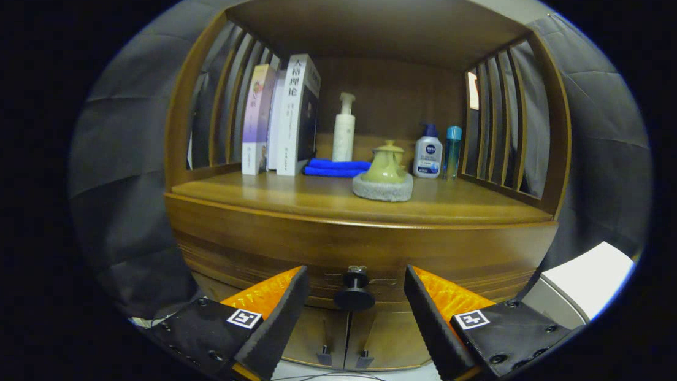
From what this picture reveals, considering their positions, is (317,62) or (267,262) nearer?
(267,262)

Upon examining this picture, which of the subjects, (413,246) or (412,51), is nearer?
(413,246)

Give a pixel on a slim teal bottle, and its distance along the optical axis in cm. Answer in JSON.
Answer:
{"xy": [452, 150], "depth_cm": 39.4}

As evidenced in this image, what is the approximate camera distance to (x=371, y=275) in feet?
0.562

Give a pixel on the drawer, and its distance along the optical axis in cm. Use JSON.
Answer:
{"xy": [357, 256], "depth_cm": 16.9}

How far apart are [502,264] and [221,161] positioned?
0.475 metres

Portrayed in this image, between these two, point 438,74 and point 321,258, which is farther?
point 438,74

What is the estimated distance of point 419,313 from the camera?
9.4cm

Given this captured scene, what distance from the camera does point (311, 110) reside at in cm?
40.7

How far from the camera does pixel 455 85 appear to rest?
435mm

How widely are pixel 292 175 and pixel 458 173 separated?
42.3cm

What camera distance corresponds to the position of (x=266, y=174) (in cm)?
35.7

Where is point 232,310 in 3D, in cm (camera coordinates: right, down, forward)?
(-5.6, 6.7, 7.2)

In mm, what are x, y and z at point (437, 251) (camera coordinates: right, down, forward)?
(89, 64, 160)

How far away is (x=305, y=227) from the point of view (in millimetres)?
170

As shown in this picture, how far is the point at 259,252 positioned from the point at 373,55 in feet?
1.908

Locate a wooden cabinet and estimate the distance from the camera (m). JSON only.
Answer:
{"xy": [210, 145], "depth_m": 0.299}

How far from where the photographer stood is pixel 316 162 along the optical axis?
0.366 metres

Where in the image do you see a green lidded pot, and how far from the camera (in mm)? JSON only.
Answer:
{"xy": [387, 164], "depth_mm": 224}

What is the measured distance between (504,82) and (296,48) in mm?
516

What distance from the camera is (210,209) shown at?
18.3 centimetres

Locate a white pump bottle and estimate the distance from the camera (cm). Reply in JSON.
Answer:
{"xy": [344, 128], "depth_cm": 40.4}

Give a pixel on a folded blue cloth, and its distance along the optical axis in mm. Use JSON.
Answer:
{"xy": [335, 165], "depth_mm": 364}
